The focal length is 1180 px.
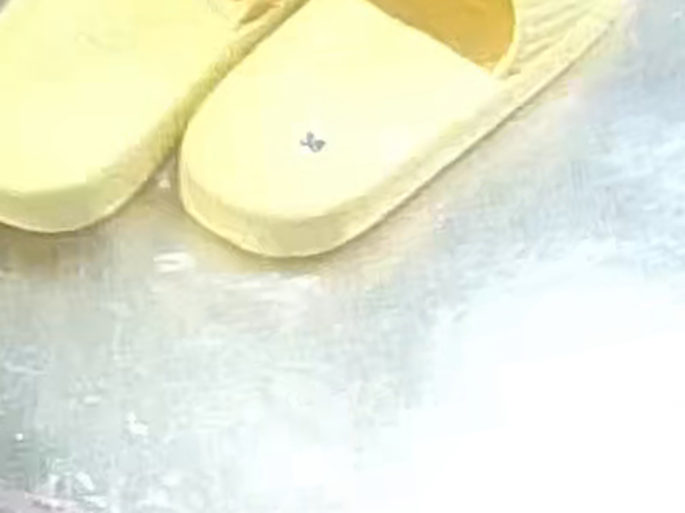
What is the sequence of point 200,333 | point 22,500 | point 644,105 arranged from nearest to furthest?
point 22,500
point 200,333
point 644,105

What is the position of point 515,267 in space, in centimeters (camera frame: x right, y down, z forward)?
(6.3, 0.4, 42.6)

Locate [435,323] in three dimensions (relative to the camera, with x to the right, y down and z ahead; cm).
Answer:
(3.3, 2.4, 41.3)

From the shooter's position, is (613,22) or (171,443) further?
(613,22)

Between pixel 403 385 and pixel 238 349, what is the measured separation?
0.189 feet

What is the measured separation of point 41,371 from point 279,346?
0.079m

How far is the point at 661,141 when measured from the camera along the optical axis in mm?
451

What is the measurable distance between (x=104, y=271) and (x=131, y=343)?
0.034m

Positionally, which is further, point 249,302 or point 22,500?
point 249,302

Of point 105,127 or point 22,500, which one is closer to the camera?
point 22,500

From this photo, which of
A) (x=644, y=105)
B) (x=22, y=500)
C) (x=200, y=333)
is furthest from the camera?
(x=644, y=105)

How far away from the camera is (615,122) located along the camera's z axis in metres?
0.460

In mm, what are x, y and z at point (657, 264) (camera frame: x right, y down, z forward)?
(114, 3, 422)

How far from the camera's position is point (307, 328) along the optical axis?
1.351 ft

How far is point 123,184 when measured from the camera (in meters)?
0.434

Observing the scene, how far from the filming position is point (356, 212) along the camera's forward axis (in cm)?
43.5

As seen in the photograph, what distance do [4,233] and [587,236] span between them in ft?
0.701

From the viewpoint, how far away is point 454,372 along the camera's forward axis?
0.402 m

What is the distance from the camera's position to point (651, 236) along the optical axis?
42.9 cm

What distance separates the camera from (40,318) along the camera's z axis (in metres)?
0.408

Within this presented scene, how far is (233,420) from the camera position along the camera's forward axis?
38.5 centimetres

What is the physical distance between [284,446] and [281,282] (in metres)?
0.067

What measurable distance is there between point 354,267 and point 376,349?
36mm
